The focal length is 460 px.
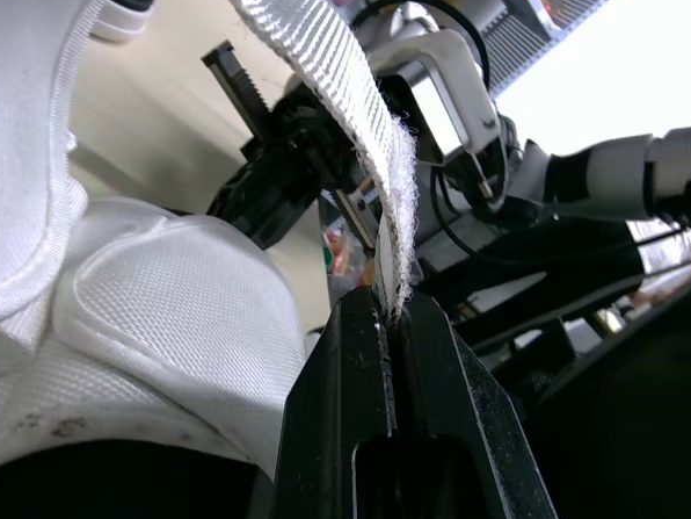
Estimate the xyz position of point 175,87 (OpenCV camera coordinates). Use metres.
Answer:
(-0.116, -0.117, 0.309)

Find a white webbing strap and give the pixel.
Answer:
(349,80)

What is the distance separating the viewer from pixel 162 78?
0.30m

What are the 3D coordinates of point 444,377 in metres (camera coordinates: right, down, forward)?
(0.014, 0.017, 0.064)

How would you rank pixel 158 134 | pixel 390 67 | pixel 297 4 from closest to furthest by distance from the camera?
pixel 297 4
pixel 390 67
pixel 158 134

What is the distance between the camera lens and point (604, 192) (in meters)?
0.33

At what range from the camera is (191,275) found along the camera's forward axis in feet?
0.37

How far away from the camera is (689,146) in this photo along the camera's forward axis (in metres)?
0.29

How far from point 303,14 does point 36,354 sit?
0.08 m

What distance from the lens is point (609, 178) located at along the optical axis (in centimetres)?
32.5

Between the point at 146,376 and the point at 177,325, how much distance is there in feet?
0.04

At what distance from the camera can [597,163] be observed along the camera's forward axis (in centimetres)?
33.1

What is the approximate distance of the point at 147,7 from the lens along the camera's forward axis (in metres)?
0.29

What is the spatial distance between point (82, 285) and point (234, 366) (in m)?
0.04

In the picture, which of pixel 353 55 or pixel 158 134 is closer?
pixel 353 55

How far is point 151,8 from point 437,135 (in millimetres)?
248

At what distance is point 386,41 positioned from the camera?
200mm

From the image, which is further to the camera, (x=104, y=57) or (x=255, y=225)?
(x=104, y=57)
